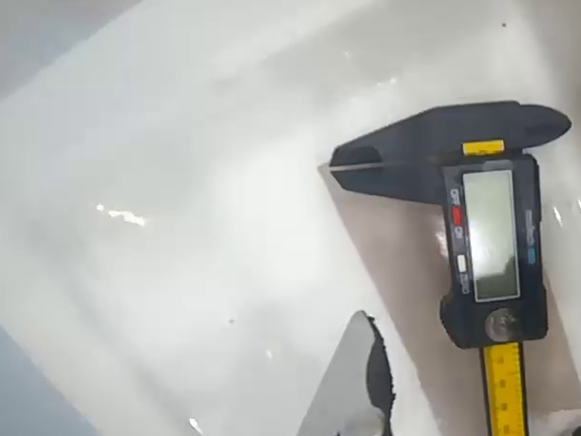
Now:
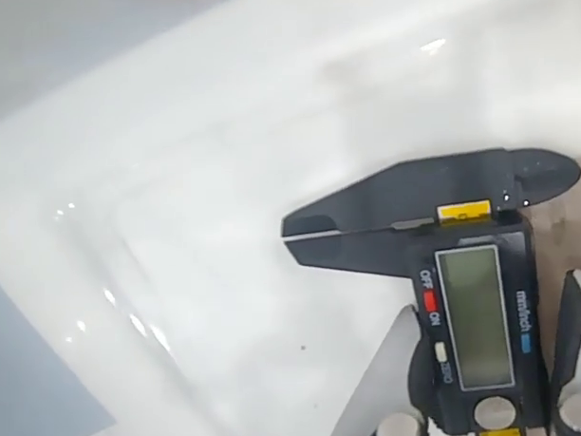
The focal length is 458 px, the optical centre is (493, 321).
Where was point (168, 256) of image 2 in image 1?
[132, 250]
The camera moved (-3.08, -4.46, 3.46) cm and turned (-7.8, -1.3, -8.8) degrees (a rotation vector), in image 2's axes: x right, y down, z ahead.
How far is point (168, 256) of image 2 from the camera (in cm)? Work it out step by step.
Same point in image 1: (132, 250)
Lens distortion: too large to triangulate
Estimated depth ≈ 10.6 cm
